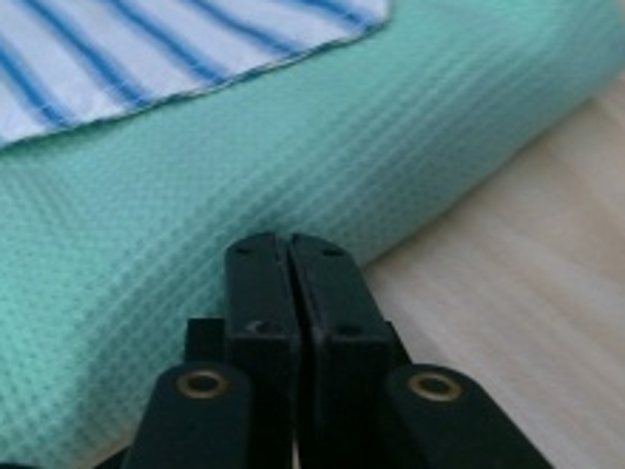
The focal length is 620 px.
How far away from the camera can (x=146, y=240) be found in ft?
0.31

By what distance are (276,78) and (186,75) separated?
0.02 metres

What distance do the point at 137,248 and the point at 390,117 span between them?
56 mm

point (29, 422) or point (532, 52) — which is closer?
point (29, 422)

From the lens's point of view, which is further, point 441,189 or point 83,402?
point 441,189

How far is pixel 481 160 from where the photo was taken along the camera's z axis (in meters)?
0.14

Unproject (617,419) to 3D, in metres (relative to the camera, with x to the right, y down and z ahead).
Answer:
(0.056, 0.034, 0.123)

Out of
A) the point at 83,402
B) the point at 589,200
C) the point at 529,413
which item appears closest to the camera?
the point at 83,402

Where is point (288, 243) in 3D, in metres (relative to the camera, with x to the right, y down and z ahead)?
(-0.004, 0.001, 0.096)

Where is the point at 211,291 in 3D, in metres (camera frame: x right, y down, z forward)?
(-0.016, 0.009, 0.096)

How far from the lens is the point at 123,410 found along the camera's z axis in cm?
8.9

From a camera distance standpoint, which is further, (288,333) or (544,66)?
(544,66)

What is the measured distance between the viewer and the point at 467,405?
6.5cm

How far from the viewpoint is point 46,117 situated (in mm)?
126

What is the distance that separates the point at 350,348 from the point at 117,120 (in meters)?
0.08

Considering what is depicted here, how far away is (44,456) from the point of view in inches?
3.22

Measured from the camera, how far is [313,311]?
0.248ft

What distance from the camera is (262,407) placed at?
0.230ft

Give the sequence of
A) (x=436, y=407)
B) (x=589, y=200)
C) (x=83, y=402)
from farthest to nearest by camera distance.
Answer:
1. (x=589, y=200)
2. (x=83, y=402)
3. (x=436, y=407)

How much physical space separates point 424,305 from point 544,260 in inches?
1.07

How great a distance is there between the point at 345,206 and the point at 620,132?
75mm

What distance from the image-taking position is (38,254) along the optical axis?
0.329 feet

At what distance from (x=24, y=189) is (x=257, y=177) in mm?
48
